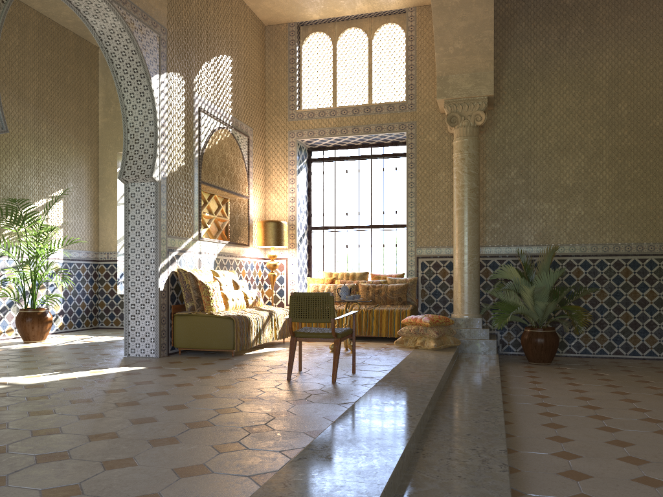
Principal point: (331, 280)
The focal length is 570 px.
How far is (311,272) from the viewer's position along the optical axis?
51.2ft

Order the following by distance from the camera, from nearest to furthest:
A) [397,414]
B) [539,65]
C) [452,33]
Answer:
[397,414] → [452,33] → [539,65]

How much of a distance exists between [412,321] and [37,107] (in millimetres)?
10513

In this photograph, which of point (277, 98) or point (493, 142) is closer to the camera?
point (493, 142)

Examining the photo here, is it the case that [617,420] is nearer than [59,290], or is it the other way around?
[617,420]

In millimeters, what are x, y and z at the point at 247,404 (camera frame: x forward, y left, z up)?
(6273, 917, -1360)

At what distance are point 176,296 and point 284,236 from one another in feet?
12.6

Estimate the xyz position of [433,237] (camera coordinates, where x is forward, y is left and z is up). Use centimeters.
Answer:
(1373, -244, 104)

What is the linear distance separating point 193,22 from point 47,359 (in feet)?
22.8

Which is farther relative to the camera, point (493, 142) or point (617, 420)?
point (493, 142)

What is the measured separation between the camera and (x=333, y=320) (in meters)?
7.74

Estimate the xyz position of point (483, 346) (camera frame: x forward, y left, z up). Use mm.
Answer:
(12171, -3237, -1403)

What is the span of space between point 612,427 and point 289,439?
4.13m

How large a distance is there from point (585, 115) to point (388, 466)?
37.0 feet

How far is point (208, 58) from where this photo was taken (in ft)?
39.1

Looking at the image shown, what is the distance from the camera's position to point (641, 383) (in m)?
9.64

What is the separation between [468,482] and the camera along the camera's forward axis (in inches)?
173

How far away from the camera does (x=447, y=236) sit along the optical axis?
537 inches

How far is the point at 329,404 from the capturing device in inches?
247

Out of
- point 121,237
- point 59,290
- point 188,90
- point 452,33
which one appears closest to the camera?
point 188,90

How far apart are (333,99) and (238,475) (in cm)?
1223

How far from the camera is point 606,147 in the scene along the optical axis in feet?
41.7

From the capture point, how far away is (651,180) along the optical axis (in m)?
12.5
